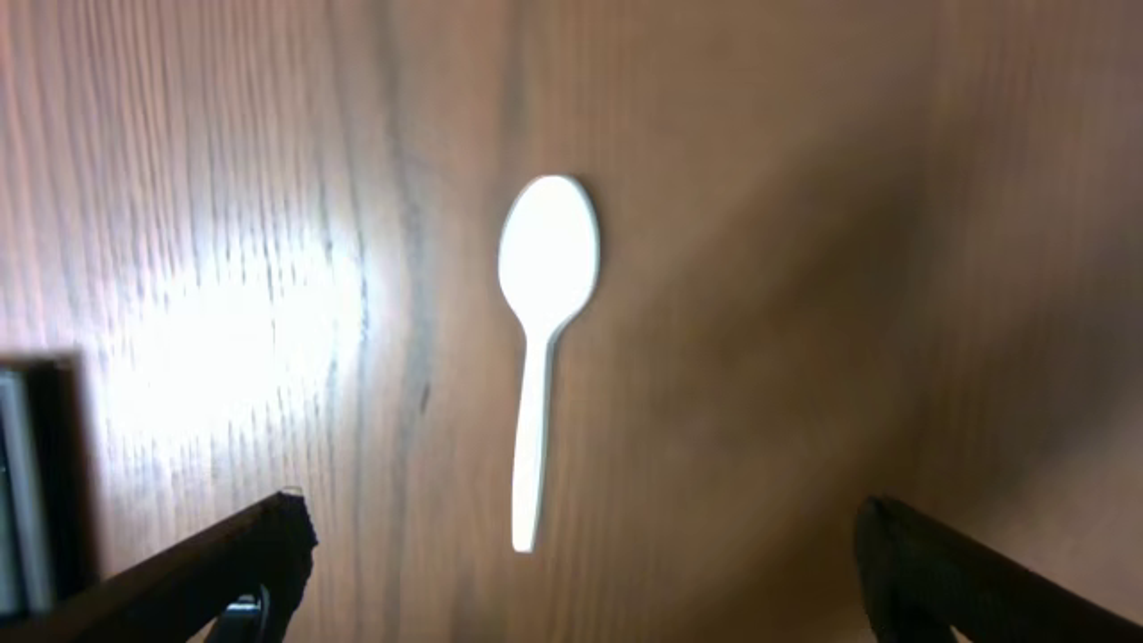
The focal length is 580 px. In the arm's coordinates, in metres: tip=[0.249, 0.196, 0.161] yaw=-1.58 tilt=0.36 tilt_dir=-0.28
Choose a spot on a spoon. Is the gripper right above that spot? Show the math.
Spoon: pixel (549, 240)
Going straight down, the gripper lands at: (537, 358)
Offset right in the picture ≈ 0.005 m
Offset up in the picture ≈ 0.052 m
Picture right, in the arm's axes = (cos(yaw), sin(yaw)) = (cos(-1.58), sin(-1.58)) = (-0.009, -1.000)
Picture up, in the arm's axes = (-sin(yaw), cos(yaw)) = (1.000, -0.009)
Move = offset right × picture right + offset up × picture up = 0.005 × (-0.009, -1.000) + 0.052 × (1.000, -0.009) = (0.052, -0.005) m
Target = tip + move = (0.249, 0.196) + (0.052, -0.005) = (0.301, 0.191) m
Length of the move = √(0.052² + (-0.005)²) = 0.052 m
Lined up (within 0.02 m)? 0.052 ≥ 0.02, so no
